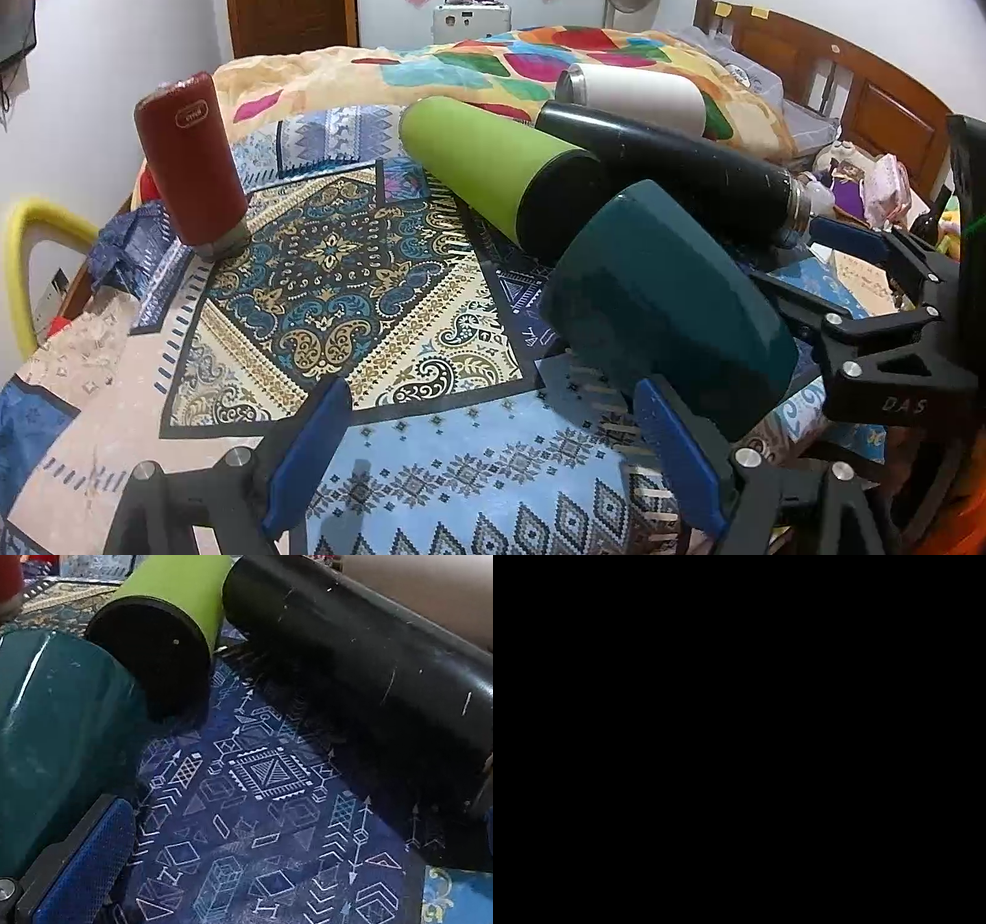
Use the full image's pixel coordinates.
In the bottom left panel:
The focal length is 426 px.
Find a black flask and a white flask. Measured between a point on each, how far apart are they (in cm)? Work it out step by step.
Black flask: at (391, 682), depth: about 15.7 cm
White flask: at (445, 579), depth: about 24.4 cm
Offset in the image plane: about 8.2 cm
Depth offset = 24.4 - 15.7 = 8.7 cm
Total distance = sqrt(offset in the image plane^2 + depth offset^2) = sqrt(8.2^2 + 8.7^2) = 12.0 cm
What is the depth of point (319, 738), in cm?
19.9
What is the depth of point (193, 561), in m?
0.241
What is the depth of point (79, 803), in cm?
10.1
